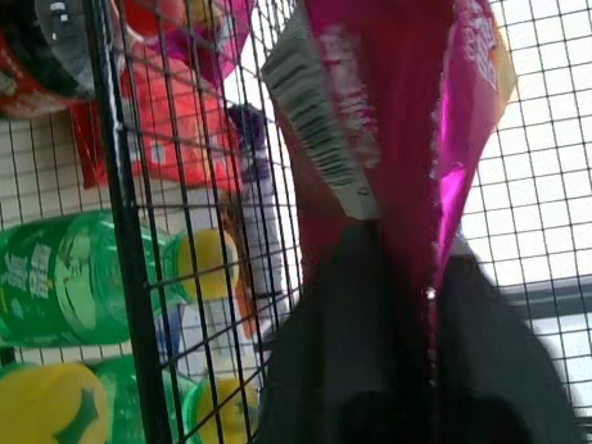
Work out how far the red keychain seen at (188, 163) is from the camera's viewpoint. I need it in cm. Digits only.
No red keychain in view.
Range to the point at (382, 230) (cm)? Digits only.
7.5
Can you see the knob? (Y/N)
N.
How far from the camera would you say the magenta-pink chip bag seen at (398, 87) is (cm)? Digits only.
7.4
